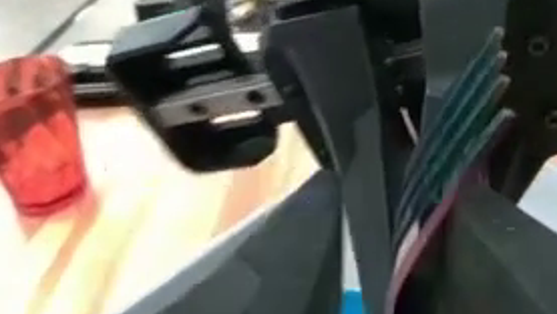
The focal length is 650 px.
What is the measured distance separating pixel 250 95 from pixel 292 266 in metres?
0.128

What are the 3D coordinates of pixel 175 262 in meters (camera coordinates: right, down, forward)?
(-0.075, 0.077, 0.500)

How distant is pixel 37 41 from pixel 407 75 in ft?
11.716

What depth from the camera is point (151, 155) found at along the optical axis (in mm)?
636

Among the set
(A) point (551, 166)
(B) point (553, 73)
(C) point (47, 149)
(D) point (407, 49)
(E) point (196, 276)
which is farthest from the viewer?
(C) point (47, 149)

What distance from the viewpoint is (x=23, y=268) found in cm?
51.9

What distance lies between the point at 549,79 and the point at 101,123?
612mm

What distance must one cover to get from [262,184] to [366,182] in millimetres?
419

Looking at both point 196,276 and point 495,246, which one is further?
point 196,276

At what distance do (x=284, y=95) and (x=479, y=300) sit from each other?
10.4 cm

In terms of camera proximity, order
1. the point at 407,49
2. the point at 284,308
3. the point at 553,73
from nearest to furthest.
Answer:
the point at 284,308, the point at 553,73, the point at 407,49

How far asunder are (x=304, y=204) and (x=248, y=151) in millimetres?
123

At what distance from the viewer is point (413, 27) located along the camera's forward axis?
0.580 ft

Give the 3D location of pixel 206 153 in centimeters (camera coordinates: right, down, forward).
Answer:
(-2.3, -0.1, 21.5)

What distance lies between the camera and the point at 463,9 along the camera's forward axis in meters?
0.147

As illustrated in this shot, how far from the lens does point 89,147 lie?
0.669 metres

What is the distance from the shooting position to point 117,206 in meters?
0.574

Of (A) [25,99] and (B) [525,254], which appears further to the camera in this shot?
(A) [25,99]

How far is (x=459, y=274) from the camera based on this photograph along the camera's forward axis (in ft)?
0.289

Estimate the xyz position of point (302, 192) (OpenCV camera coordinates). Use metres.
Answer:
(0.004, 0.005, 0.096)

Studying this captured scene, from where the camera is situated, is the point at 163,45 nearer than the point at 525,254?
No

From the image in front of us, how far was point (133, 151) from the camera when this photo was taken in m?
0.649

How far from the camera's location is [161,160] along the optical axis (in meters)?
0.630
